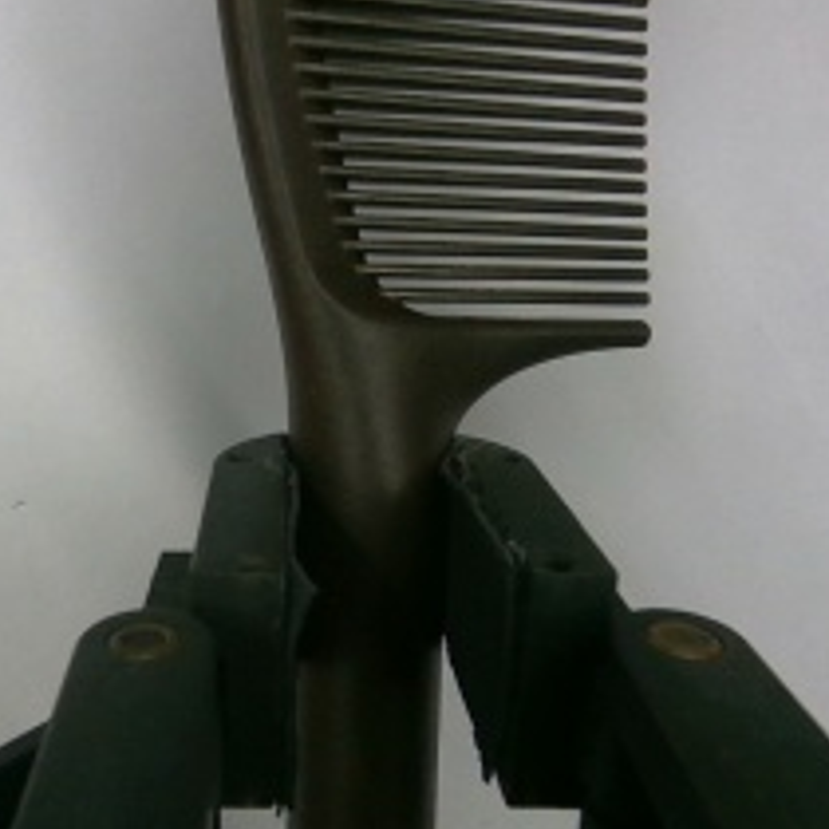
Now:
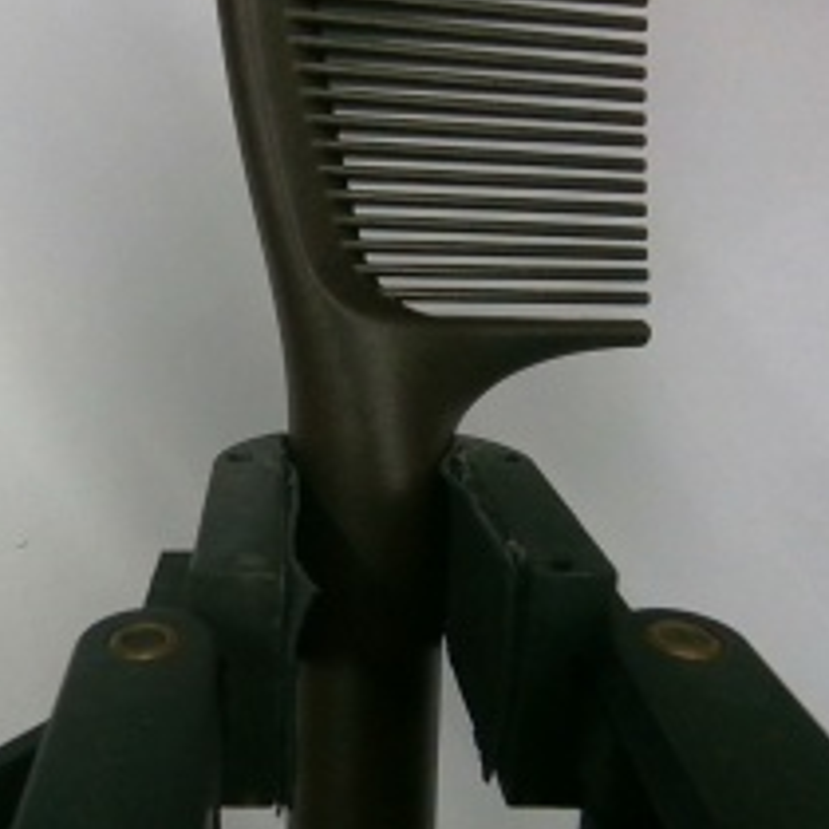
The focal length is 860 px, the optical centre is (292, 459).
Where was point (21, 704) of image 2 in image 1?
[22, 682]
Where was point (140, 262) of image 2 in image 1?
[153, 164]
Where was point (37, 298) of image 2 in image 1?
[29, 206]
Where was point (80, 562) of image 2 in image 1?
[86, 524]
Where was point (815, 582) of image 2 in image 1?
out of view
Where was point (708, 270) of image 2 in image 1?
out of view
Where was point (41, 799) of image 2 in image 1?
on the gripper
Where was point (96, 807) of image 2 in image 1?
on the gripper
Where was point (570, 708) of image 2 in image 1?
on the gripper
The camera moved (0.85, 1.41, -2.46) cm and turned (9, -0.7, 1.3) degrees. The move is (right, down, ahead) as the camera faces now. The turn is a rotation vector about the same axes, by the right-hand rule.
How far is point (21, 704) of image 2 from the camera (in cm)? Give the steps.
Match in image 1: (22, 682)
Lens distortion: small
Corrected for the turn = (22, 682) rotated by (-9, 0.7, -1.3) degrees = (26, 839)
Shift in y = 839 - 704 = 135 px
Pixels from centre = 839 - 459 = 380 px
Depth = (focal length * move down - pixels from centre * move ahead) / shift = (860 * 1.41 - 380 * (-2.46)) / 135 = (1212.6 - (-934.8)) / 135 = 2147.4 / 135 = 15.9 cm
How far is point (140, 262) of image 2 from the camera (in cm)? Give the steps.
Match in image 1: (153, 164)
Lens distortion: small
Corrected for the turn = (153, 164) rotated by (-9, 0.7, -1.3) degrees = (164, 312)
Shift in y = 312 - 262 = 50 px
Pixels from centre = 312 - 459 = -147 px
Depth = (focal length * move down - pixels from centre * move ahead) / shift = (860 * 1.41 - (-147) * (-2.46)) / 50 = (1212.6 - 361.62) / 50 = 850.98 / 50 = 17.0 cm
